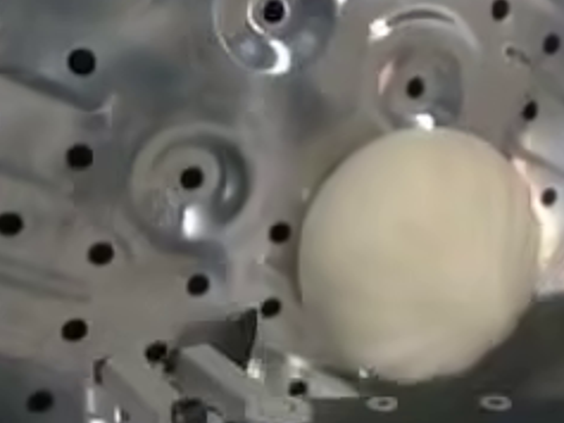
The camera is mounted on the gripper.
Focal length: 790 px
Where along the depth axis is the point at (303,72), counting from the camera?
[a] 43 centimetres
[b] 11 centimetres
[c] 22 centimetres
[d] 84 centimetres
c
Where along the depth axis is the point at (277,167), counting from the camera?
[a] 8 centimetres
[b] 13 centimetres
[c] 22 centimetres
[d] 38 centimetres
c
Where along the depth axis is the point at (1,383), counting from the camera?
[a] 8 centimetres
[b] 14 centimetres
[c] 25 centimetres
[d] 43 centimetres
c
Where along the depth axis is the point at (465,196), counting from the camera?
[a] 23 centimetres
[b] 6 centimetres
[c] 15 centimetres
[d] 9 centimetres
a
